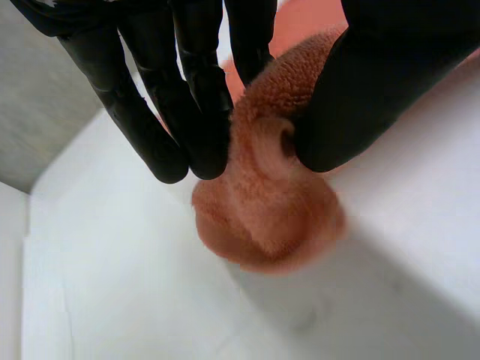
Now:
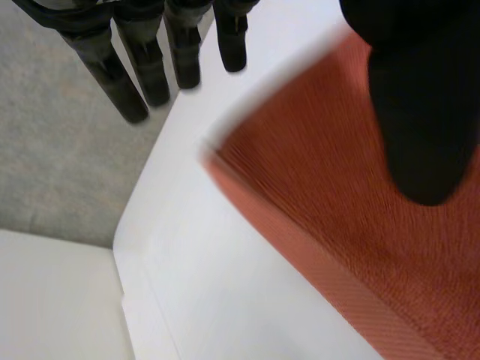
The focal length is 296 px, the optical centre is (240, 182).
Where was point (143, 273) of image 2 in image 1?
[53, 217]
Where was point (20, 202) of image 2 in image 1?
out of view
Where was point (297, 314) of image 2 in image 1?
[163, 255]
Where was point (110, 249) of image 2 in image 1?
[27, 194]
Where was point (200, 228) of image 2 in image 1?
[115, 186]
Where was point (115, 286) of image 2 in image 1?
[22, 225]
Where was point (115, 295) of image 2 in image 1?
[19, 233]
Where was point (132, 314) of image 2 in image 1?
[31, 251]
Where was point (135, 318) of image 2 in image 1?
[33, 254]
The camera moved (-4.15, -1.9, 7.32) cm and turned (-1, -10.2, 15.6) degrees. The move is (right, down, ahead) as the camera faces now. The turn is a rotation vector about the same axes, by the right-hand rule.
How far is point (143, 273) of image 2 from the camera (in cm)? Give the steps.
In image 1: (53, 217)
Lens distortion: small
With the camera's turn undone = (53, 217) rotated by (1, 10.2, -15.6) degrees = (133, 247)
Disparity in y = 247 - 273 = -26 px
Pixels from centre = 247 - 182 = 65 px
Depth = (focal length * move down - pixels from centre * move ahead) / disparity = (296 * (-1.9) - 65 * 7.32) / (-26) = (-562.4 - 475.8) / (-26) = -1038.2 / (-26) = 39.9 cm
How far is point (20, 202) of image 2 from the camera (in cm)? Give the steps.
In image 1: out of view, so can't triangulate
Estimated depth ≈ 48.1 cm
